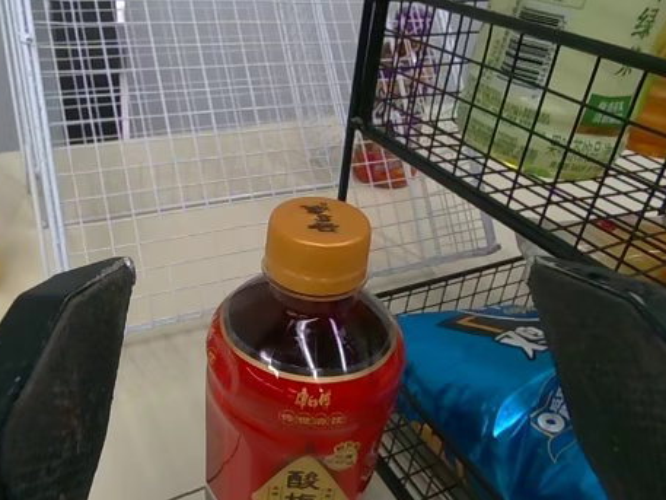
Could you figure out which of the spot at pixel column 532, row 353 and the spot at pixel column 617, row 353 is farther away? The spot at pixel column 532, row 353.
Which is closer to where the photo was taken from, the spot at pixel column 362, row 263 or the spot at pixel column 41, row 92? The spot at pixel column 362, row 263.
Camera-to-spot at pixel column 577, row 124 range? About 0.191 m.
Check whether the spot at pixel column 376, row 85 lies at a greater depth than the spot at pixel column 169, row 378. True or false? False.
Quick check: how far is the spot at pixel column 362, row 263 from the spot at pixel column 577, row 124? About 0.089 m.
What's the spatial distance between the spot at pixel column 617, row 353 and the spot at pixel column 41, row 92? About 0.272 m.
